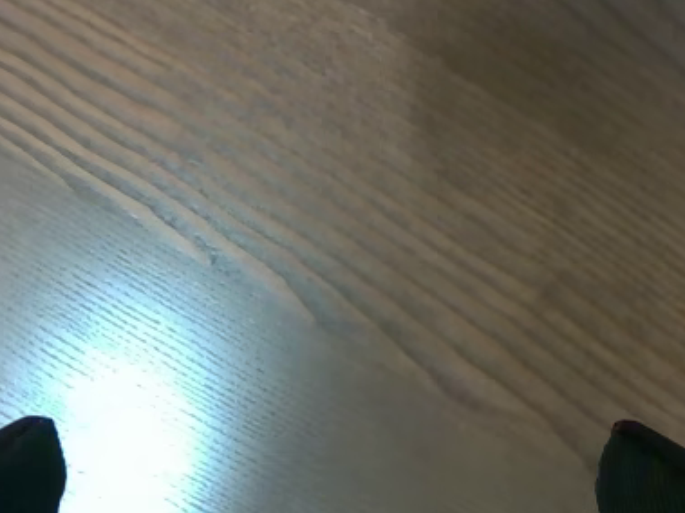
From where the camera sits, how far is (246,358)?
11.73 inches

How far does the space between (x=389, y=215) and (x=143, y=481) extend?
0.19m

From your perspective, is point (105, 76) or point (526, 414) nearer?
point (105, 76)

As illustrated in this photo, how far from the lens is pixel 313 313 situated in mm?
297

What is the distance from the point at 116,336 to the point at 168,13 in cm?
16.1

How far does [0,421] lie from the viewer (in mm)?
297

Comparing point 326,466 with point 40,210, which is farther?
point 326,466

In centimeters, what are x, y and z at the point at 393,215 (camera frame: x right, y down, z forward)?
(2.5, -2.0, 29.2)

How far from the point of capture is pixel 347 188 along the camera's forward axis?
29.0 cm

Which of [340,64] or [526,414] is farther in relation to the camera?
[526,414]

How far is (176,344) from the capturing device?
0.30 metres

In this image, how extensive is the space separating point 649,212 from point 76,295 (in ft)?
0.95

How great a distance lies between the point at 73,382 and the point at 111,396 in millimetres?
21

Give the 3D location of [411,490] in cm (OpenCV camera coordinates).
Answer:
(3.6, 12.2, 31.0)

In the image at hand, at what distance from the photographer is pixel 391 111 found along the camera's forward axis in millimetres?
286

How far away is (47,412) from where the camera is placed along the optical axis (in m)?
0.30

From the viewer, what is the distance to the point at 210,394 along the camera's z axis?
0.30 meters

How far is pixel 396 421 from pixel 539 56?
196 millimetres

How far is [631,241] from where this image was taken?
0.30 meters

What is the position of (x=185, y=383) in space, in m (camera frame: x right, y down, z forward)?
(-0.080, 0.065, 0.298)

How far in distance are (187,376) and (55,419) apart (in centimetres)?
7.2
